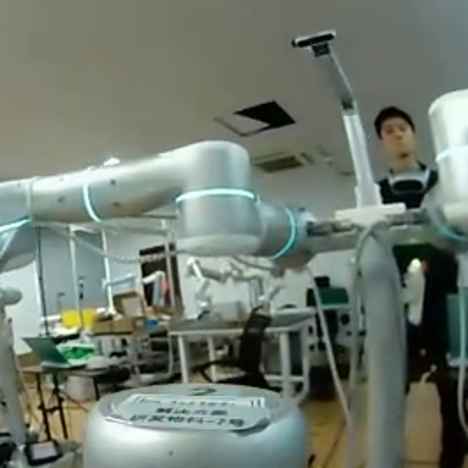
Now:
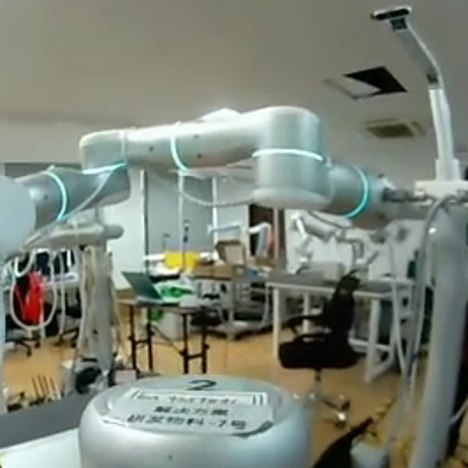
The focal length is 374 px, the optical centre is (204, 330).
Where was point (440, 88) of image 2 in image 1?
[355, 114]
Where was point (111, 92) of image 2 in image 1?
[1, 147]
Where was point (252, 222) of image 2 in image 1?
[145, 272]
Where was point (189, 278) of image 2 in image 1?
[89, 336]
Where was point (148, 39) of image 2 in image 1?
[40, 87]
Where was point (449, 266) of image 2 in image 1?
[381, 292]
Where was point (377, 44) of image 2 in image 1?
[269, 79]
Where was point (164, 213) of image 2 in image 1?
[58, 272]
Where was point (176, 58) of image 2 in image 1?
[67, 107]
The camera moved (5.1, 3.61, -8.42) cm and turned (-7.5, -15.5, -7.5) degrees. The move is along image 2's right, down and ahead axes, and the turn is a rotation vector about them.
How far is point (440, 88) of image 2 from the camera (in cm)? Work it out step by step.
Match in image 1: (355, 114)
Lens distortion: too large to triangulate
Depth ~ 66.7 cm
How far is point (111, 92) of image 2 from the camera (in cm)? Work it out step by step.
Match in image 1: (1, 147)
Lens distortion: too large to triangulate
Depth ~ 293.9 cm
